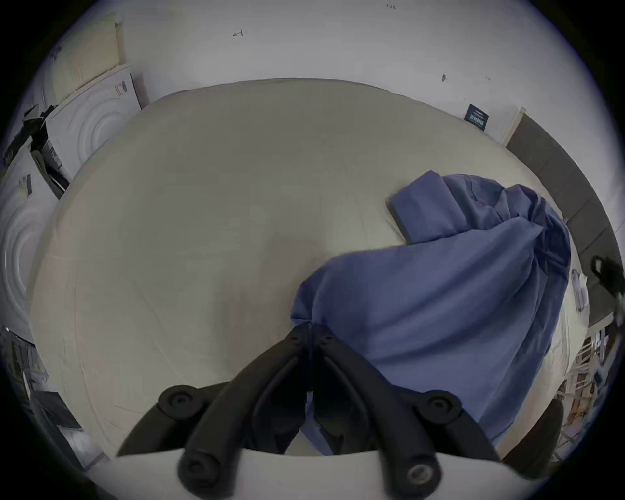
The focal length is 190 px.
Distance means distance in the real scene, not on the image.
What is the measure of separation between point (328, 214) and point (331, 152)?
3.83 inches

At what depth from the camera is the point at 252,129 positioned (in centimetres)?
24.5

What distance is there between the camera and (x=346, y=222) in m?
0.178

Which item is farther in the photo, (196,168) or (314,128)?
(314,128)

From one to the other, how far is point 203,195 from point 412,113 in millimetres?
602

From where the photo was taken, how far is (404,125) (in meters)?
0.316

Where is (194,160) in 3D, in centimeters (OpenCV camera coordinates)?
(-16.2, -12.4, 19.9)

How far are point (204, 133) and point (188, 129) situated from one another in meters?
0.067

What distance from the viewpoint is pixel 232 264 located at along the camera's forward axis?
154 mm

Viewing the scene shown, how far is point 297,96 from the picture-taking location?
1.211 ft

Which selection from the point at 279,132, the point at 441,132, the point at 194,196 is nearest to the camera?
the point at 194,196

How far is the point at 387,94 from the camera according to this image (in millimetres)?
520

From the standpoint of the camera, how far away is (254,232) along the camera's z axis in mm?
163

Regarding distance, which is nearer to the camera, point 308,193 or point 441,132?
point 308,193

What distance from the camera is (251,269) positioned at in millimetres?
154

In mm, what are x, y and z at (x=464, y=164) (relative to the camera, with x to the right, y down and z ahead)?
(313, -178, 269)

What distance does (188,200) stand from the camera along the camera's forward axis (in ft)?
0.542

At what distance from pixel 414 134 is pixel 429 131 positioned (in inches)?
3.81

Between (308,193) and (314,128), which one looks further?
(314,128)

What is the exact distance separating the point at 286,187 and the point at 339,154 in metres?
0.090

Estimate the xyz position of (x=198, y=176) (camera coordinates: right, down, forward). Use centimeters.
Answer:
(-13.7, -8.9, 18.2)

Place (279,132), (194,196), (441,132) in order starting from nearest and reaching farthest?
(194,196), (279,132), (441,132)

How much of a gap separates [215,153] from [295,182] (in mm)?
130
